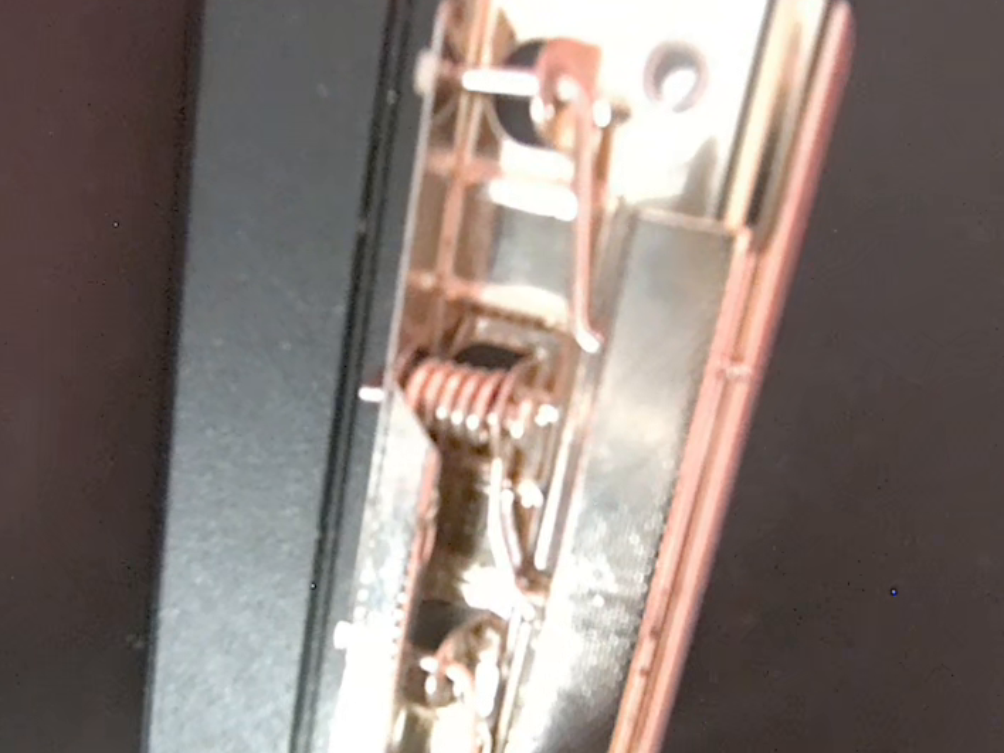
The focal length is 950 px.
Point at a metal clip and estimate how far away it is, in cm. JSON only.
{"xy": [630, 101], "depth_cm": 7.3}
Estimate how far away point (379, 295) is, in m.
0.09
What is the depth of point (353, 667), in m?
0.09
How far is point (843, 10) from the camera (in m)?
0.07
